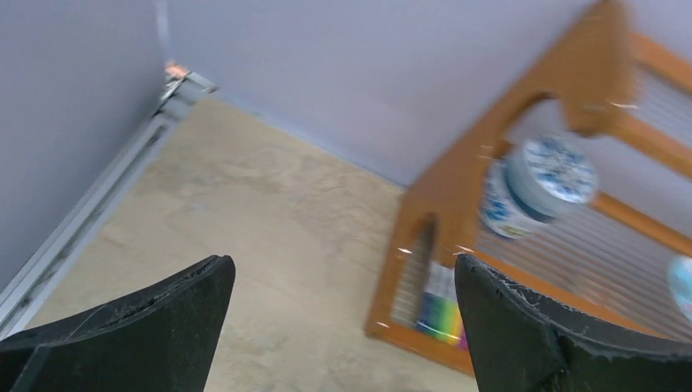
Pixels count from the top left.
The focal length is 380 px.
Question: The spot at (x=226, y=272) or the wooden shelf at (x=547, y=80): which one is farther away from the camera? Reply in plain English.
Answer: The wooden shelf at (x=547, y=80) is further away.

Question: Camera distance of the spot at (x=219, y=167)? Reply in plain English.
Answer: 433 millimeters from the camera.

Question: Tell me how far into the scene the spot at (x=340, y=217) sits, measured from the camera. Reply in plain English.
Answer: 451 millimeters from the camera.

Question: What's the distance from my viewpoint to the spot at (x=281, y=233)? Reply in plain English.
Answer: Maybe 422 millimeters.

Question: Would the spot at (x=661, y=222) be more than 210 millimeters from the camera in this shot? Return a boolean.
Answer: True

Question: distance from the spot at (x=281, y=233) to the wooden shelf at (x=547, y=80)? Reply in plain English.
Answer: I get 293 millimeters.

